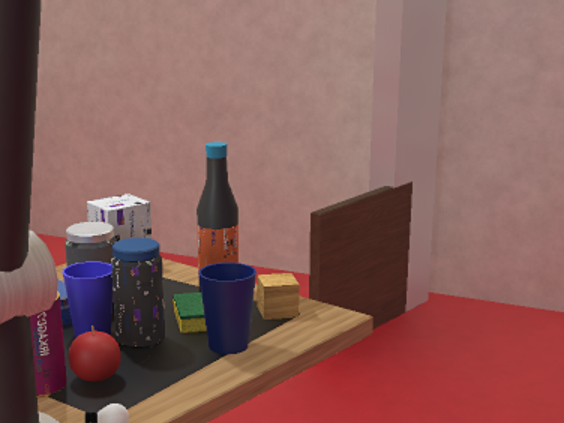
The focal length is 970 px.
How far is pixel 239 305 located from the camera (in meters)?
1.213

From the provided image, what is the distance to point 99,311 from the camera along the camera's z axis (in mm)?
1256

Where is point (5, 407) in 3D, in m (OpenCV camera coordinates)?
(-0.270, 0.191, 0.909)

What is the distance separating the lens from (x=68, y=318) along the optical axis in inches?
51.97

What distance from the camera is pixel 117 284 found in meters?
1.226

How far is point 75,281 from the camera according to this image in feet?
4.055

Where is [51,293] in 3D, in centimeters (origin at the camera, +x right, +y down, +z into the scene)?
(-22.3, 7.9, 91.7)

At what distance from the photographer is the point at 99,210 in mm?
1474

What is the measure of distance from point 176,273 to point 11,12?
80.5 centimetres

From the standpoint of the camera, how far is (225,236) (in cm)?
138.0

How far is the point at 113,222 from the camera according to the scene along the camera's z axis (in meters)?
1.463

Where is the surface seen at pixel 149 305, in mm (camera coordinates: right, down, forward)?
(-171, 120, 1230)

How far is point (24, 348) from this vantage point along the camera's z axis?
0.913 m
